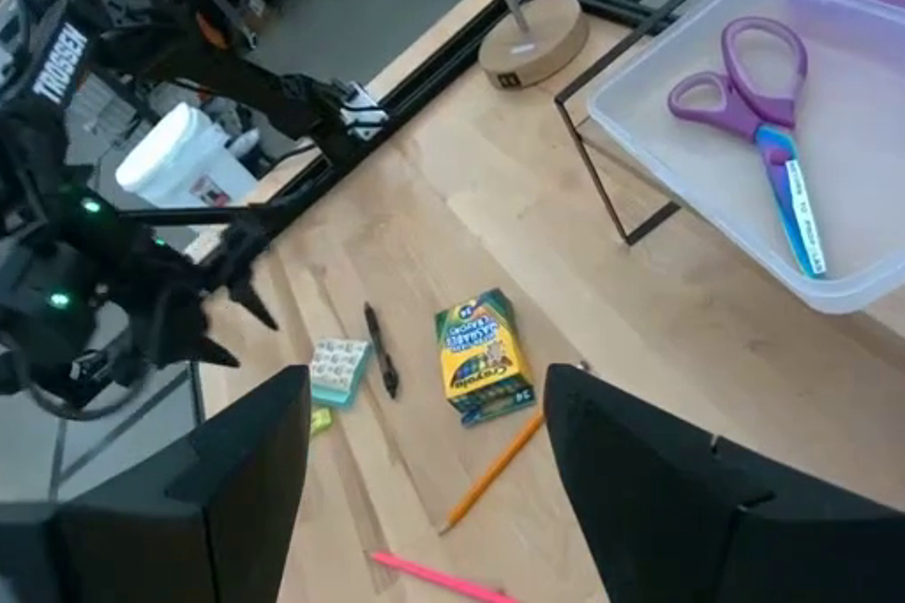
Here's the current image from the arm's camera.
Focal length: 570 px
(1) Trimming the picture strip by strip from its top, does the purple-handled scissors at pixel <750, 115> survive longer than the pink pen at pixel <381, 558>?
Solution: no
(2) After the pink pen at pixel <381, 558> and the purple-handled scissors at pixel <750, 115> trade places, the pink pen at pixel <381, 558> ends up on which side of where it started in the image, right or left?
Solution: right
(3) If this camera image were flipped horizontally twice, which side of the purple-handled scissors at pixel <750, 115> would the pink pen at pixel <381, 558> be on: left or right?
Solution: left
